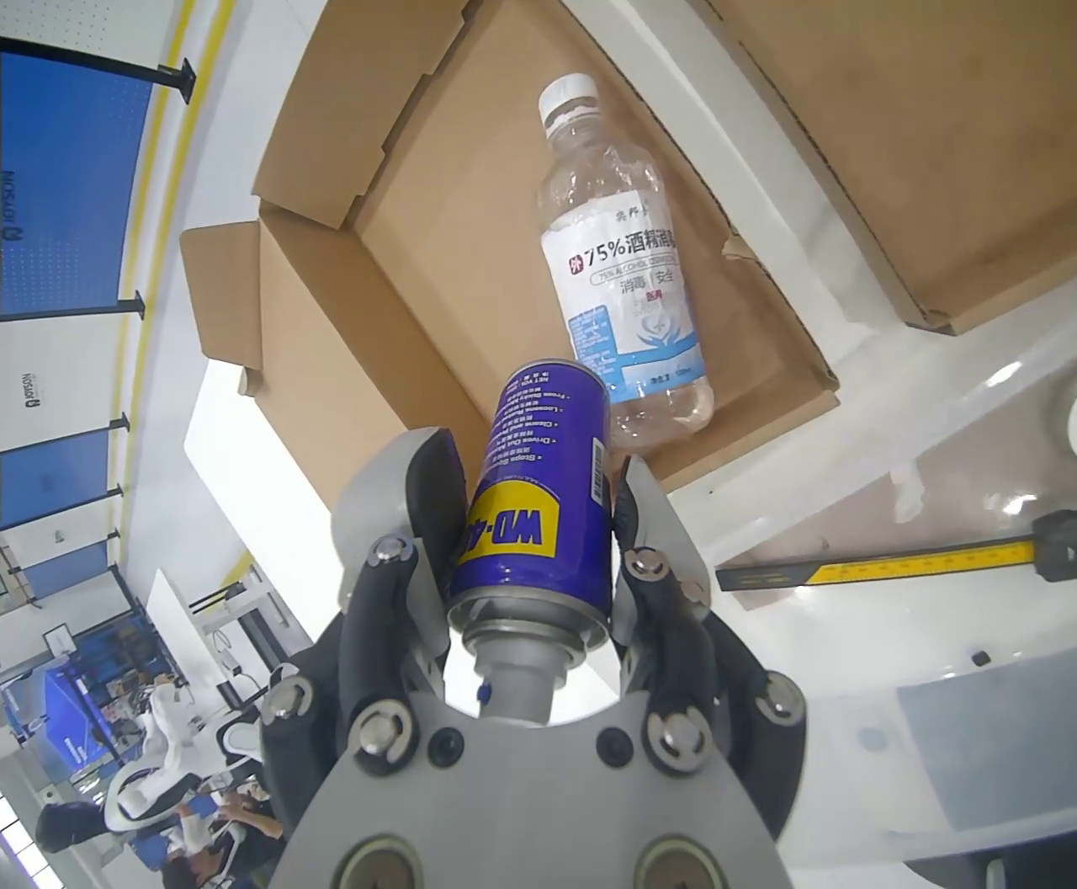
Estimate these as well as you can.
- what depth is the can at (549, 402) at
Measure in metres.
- The camera is 0.135 metres from the can at (549, 402).
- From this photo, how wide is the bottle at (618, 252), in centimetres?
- It measures about 6.1 centimetres.
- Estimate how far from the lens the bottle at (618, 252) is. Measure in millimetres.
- Estimated at 178 millimetres.
